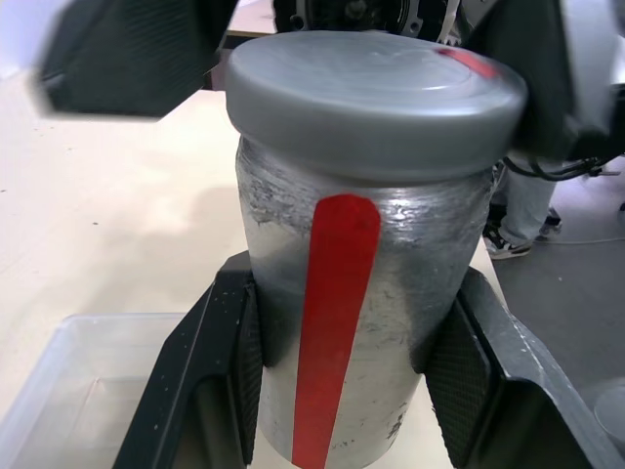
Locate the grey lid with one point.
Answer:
(370,93)

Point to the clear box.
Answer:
(67,381)

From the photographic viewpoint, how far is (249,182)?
6.3cm

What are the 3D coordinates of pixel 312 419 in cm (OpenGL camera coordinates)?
(0.0, -4.0, -8.4)

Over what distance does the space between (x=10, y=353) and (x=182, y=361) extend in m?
0.224

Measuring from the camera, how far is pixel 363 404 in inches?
3.17

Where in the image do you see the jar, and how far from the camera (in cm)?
(361, 321), 6.5 cm

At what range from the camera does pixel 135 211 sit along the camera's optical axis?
1.151 feet

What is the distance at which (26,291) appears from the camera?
10.38 inches

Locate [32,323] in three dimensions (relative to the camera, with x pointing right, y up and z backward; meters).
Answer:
(-0.176, -0.055, -0.238)

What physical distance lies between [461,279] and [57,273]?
302 mm

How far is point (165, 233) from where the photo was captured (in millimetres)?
326

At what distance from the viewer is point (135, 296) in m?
0.263

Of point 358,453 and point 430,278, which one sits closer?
point 430,278

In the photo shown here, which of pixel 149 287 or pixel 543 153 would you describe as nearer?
pixel 543 153

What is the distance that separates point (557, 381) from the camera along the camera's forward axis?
0.191 ft

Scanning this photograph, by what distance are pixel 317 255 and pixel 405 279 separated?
15 mm

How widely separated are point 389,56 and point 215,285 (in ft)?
0.173

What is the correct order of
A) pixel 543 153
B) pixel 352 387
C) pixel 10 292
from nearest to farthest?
pixel 543 153
pixel 352 387
pixel 10 292

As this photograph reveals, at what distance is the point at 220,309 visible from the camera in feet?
0.228
